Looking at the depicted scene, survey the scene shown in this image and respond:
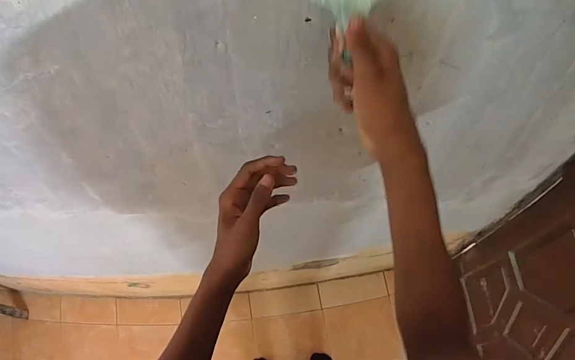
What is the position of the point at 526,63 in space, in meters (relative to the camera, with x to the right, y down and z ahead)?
(0.344, -0.153, 0.451)

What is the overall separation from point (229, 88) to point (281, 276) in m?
1.061

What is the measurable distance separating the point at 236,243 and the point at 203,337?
13.3 centimetres

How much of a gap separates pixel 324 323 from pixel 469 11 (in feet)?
4.703

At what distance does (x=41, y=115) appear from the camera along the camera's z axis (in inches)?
15.92

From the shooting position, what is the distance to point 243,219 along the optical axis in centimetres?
41.8

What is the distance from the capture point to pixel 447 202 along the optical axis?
909 mm

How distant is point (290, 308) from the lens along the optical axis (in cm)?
155.9

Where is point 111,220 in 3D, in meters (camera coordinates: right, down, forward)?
(-0.352, 0.090, 0.713)

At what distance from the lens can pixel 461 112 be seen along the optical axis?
54.0 cm

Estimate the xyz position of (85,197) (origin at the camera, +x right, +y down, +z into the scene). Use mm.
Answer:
(-361, 42, 621)

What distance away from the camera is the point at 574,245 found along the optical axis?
2.677 feet

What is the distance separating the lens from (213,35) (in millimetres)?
346

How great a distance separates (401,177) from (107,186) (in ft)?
1.566

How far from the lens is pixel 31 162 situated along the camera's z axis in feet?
1.629

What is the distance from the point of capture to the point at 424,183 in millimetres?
337
